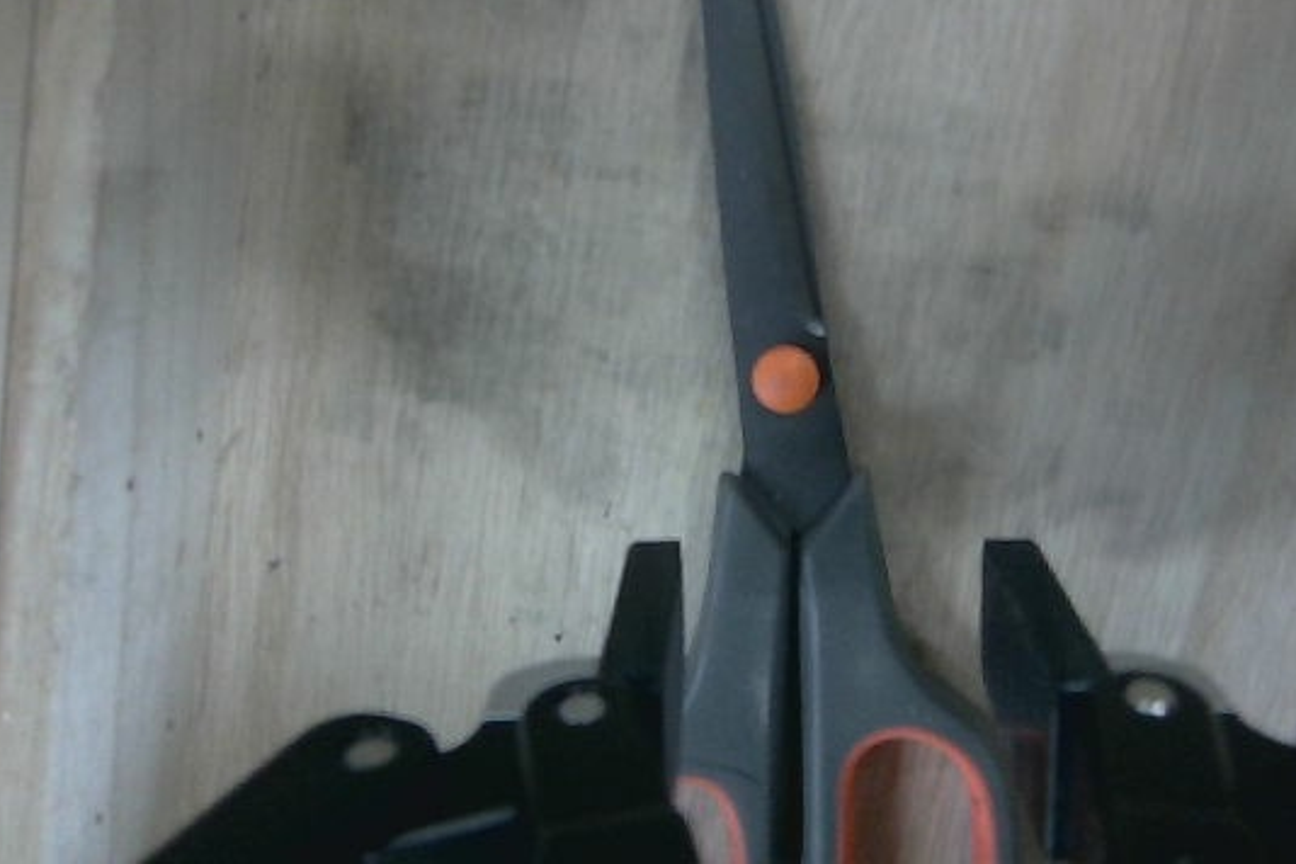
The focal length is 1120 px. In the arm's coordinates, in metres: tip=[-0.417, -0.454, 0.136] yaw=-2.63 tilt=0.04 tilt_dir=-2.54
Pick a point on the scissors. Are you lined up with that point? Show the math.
Scissors: pixel (804, 680)
Where the gripper would land: (831, 687)
Error right in the picture: about -0.003 m
Error up in the picture: about 0.002 m
Picture right, in the arm's axes = (cos(yaw), sin(yaw)) = (cos(-2.63), sin(-2.63)) = (-0.872, -0.490)
Picture up, in the arm's axes = (-sin(yaw), cos(yaw)) = (0.490, -0.872)
Move = error right * picture right + error up * picture up = -0.003 * (-0.872, -0.490) + 0.002 * (0.490, -0.872) = (0.004, 0.000) m
Target = tip + move = (-0.417, -0.454) + (0.004, 0.000) = (-0.413, -0.454) m
Distance to move = sqrt(0.004^2 + 0.000^2) = 0.004 m
Lined up (within 0.02 m)? 0.004 < 0.02, so yes
